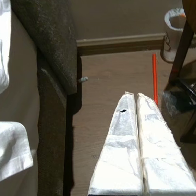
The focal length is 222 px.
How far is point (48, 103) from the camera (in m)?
0.520
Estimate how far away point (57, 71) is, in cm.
57.0
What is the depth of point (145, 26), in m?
0.829
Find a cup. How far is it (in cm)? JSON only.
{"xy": [173, 33], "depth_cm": 74.2}
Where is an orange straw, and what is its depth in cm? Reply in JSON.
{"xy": [154, 77], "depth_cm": 87.9}
